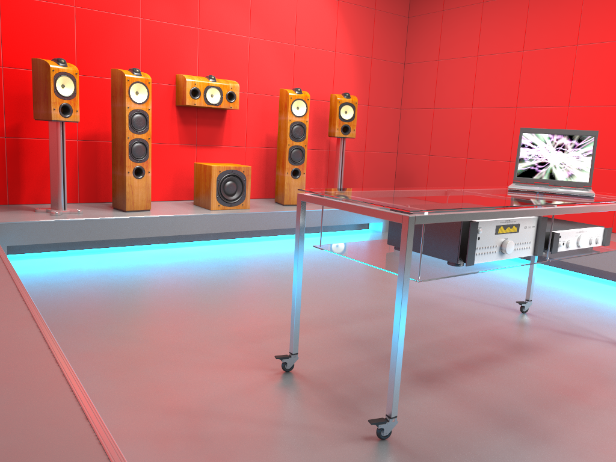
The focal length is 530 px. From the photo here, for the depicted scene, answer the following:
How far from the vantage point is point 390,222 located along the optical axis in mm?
1970

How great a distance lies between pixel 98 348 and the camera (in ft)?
6.97

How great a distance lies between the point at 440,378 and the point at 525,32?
12.9 ft

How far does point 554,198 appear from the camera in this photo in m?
2.07

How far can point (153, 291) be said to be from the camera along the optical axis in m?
2.91

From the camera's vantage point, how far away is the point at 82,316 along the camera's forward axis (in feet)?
8.12

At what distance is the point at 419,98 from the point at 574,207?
4.18 m

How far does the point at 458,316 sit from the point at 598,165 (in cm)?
246

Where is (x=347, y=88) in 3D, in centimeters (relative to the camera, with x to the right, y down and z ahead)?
(42, -151, 564)

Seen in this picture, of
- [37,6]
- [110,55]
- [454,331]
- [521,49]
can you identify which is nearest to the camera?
[454,331]

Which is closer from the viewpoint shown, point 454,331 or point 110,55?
point 454,331

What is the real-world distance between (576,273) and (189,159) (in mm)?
3286

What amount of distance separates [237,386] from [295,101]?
329 cm

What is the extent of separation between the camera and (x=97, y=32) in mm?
4154

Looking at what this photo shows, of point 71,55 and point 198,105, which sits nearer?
point 71,55

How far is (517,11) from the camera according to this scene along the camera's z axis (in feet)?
16.0

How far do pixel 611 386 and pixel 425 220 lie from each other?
1.16 metres

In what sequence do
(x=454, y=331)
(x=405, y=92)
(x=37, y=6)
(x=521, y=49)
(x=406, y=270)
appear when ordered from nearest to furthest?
(x=406, y=270) → (x=454, y=331) → (x=37, y=6) → (x=521, y=49) → (x=405, y=92)

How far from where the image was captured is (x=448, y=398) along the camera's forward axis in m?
1.87

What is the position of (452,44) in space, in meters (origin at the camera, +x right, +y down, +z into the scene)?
(1.48, -1.92, 5.49)

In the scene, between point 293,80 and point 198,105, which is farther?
point 293,80

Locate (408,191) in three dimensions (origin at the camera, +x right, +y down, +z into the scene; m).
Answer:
(0.38, -0.15, 2.04)

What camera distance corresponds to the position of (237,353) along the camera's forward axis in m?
2.15
